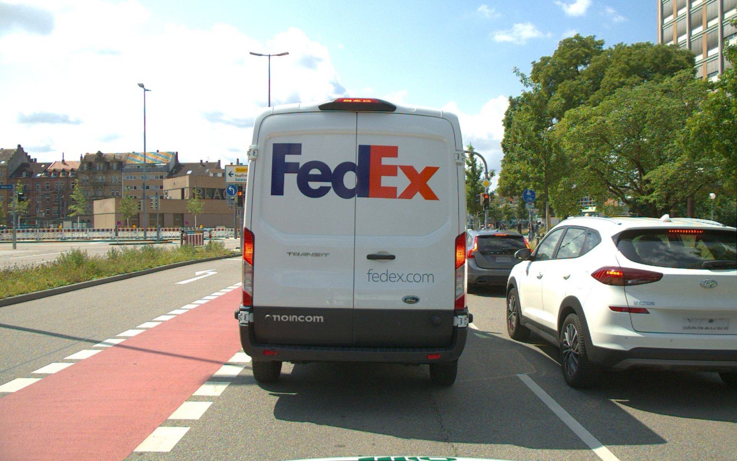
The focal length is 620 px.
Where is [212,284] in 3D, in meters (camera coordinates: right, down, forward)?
(-4.07, 1.39, 15.55)

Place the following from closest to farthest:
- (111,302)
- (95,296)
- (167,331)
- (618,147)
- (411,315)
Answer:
(411,315)
(167,331)
(111,302)
(95,296)
(618,147)

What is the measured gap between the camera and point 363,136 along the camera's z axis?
17.2 ft

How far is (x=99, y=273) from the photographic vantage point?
1621 cm

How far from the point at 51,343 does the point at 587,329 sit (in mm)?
6526

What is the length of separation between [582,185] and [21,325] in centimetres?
3026

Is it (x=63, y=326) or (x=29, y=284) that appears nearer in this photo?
(x=63, y=326)

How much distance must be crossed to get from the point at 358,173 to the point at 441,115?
0.87 m

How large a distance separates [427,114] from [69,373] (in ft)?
14.4

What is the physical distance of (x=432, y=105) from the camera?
528 centimetres

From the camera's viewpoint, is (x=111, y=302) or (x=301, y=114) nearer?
(x=301, y=114)

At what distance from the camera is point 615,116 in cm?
3034

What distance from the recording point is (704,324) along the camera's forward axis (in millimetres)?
5380

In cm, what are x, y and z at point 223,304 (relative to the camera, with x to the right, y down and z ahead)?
(-291, 142, 1190)

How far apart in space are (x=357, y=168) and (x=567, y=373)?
2775mm

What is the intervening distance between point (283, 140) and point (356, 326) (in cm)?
161

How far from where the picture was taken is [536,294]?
25.5ft

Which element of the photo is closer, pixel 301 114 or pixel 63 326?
pixel 301 114

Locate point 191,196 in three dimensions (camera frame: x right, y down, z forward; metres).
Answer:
(-23.54, -3.73, 79.56)

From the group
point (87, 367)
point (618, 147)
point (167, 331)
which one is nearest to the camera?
point (87, 367)

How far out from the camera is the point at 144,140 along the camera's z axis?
5234cm

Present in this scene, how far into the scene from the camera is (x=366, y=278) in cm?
510

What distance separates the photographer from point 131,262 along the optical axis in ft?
59.3
